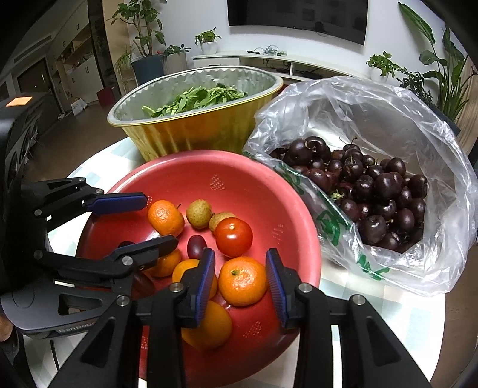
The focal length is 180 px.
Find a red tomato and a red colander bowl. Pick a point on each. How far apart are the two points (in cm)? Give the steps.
Red tomato: at (234, 236), depth ≈ 14.3 cm
Red colander bowl: at (287, 191), depth ≈ 13.9 cm
Gap in the image plane ≈ 5.4 cm
Depth gap = 14.3 - 13.9 = 0.4 cm
Straight-line distance = sqrt(gap in the image plane^2 + depth gap^2) = sqrt(5.4^2 + 0.4^2) = 5.4 cm
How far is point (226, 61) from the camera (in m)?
1.35
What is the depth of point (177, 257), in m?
0.15
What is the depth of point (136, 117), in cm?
24.1
